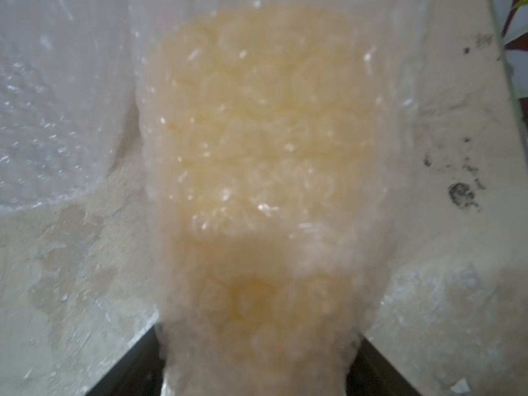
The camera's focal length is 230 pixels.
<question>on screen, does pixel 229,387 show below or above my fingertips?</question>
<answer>In the shot, pixel 229,387 is below the fingertips.</answer>
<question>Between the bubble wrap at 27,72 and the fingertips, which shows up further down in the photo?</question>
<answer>In the photo, the fingertips appear further down.</answer>
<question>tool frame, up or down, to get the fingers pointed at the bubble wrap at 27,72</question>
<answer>It's up.</answer>
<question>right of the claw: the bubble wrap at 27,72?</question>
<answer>No</answer>
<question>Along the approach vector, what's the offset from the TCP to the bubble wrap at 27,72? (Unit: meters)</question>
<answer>0.085 meters along the approach axis.</answer>
